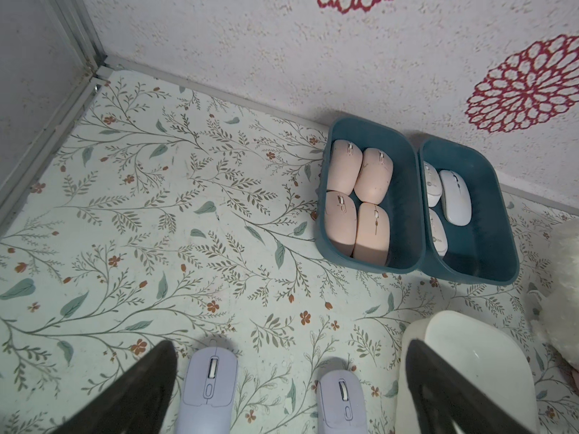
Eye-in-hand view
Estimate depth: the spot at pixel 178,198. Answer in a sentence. From the lens, the spot at pixel 178,198 is about 36.8 centimetres away.
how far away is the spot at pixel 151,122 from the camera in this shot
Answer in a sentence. In this image, the depth of the spot at pixel 151,122 is roughly 40.6 centimetres.
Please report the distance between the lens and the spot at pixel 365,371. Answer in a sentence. In this image, the depth of the spot at pixel 365,371 is roughly 32.9 centimetres.
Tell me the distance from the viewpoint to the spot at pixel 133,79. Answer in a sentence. Measured from the camera, the spot at pixel 133,79 is 43.2 centimetres away.
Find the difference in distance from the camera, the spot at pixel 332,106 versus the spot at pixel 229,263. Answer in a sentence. The additional distance from the camera to the spot at pixel 332,106, beyond the spot at pixel 229,263, is 13.2 centimetres.
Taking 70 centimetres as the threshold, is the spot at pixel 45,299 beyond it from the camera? no
